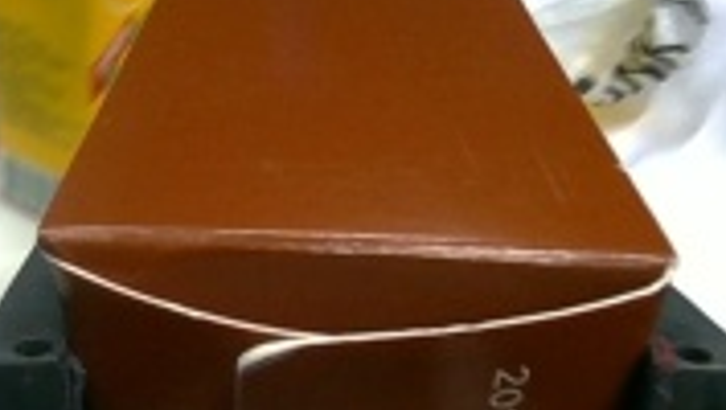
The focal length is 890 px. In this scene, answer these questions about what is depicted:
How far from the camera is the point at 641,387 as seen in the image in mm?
82

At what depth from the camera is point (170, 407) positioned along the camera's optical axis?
7.8 cm

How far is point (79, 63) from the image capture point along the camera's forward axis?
0.307 meters

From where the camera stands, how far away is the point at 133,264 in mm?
73

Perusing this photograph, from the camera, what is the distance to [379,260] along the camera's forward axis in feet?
0.246

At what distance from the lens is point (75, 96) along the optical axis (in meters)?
0.314

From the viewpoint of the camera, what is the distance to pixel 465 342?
0.251 feet

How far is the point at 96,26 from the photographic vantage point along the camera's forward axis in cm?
29.9

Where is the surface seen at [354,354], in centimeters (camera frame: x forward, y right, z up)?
(7.5, -0.1, -1.3)

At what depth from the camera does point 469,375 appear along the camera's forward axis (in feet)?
0.255

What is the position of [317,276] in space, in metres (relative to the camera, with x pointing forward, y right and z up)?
(0.075, -0.004, -0.006)
